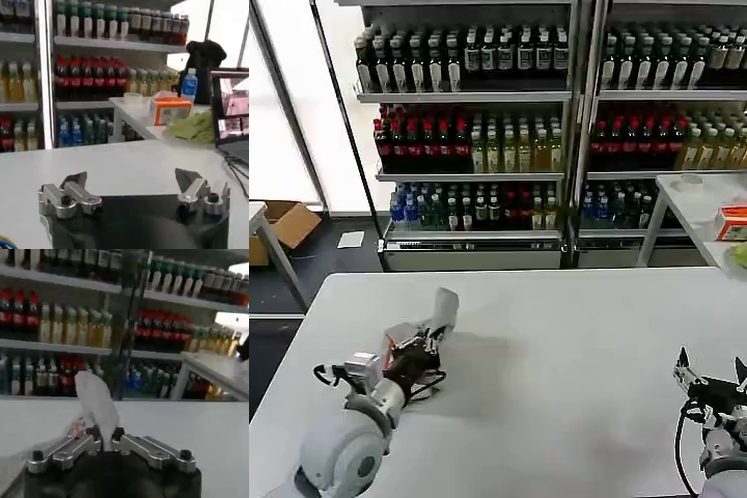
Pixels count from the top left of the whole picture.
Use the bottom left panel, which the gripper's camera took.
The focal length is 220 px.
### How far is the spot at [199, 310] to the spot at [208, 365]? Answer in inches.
I get 34.3 inches.

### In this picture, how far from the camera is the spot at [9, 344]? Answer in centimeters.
111.8 centimeters, roughly.

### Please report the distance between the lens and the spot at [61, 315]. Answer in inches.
It's about 48.1 inches away.

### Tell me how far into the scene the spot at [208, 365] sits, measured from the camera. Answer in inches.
Depth: 47.8 inches.

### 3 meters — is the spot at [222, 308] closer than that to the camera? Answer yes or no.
Yes

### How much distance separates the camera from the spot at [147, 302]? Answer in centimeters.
That's 169.3 centimeters.

